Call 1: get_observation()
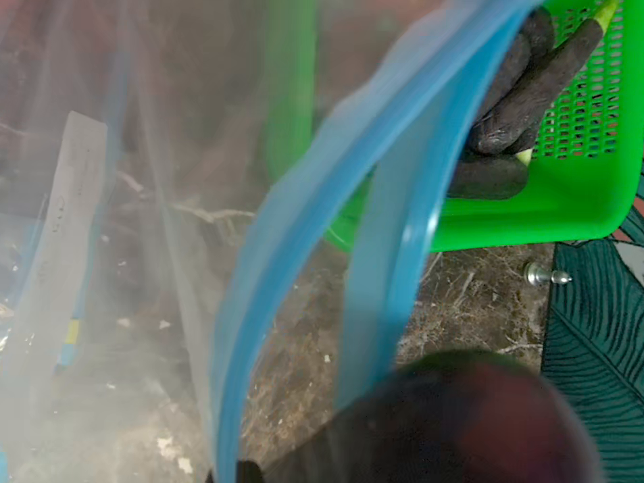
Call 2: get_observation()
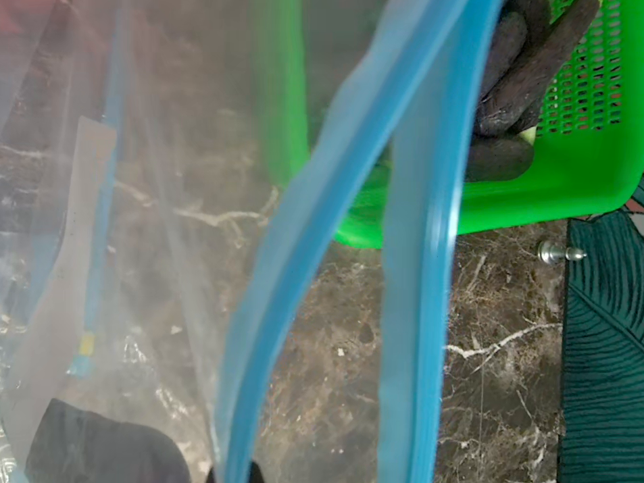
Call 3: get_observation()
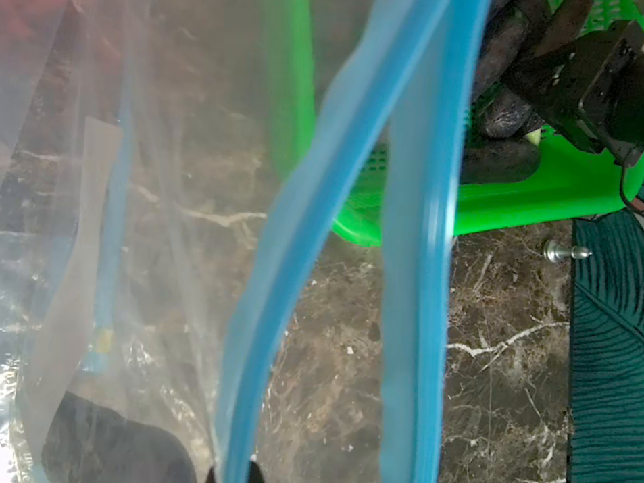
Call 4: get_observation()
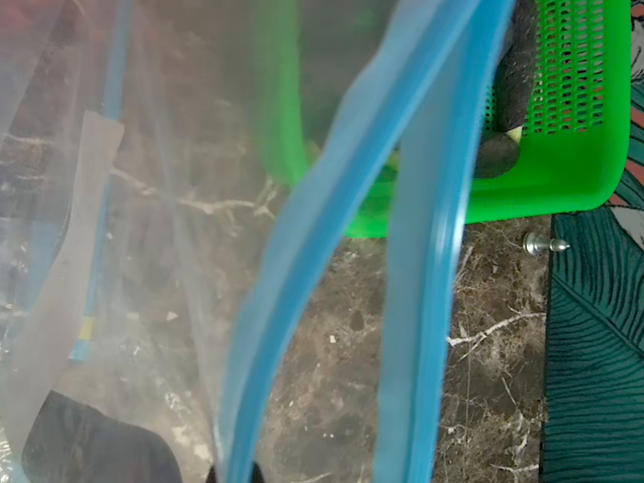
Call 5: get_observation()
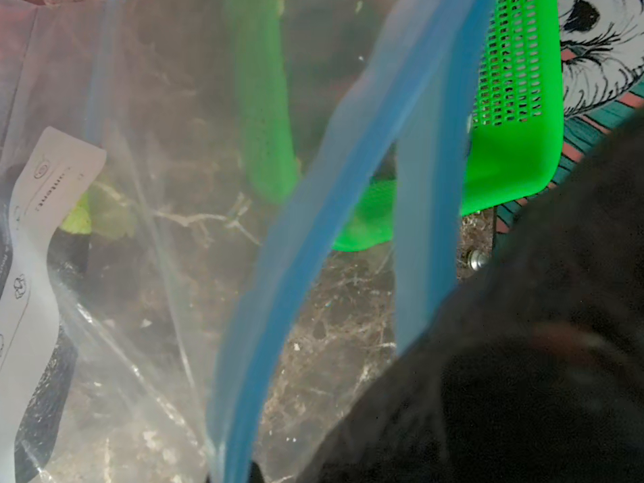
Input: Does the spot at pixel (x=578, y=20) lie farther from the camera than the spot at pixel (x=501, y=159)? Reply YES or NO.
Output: YES.
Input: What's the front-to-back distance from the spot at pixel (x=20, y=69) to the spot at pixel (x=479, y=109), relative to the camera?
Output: 307 mm.
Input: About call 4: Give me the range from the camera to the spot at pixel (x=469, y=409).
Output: 520 mm.
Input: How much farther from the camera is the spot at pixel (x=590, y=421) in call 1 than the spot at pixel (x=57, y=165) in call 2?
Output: 375 mm.
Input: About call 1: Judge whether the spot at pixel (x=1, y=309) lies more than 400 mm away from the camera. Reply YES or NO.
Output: NO.
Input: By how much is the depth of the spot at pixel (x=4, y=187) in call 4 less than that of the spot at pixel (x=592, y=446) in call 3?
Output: 412 mm.
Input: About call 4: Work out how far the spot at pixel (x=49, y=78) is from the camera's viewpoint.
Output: 252 mm.
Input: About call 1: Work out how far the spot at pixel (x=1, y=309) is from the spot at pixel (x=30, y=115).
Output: 108 mm.
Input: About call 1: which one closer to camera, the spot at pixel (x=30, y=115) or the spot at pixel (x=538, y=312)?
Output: The spot at pixel (x=30, y=115).
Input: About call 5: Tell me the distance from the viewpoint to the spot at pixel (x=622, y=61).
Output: 639 mm.
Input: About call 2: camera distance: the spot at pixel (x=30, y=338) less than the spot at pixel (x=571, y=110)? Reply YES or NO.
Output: YES.
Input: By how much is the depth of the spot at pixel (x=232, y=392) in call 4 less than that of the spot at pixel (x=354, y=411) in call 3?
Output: 326 mm.
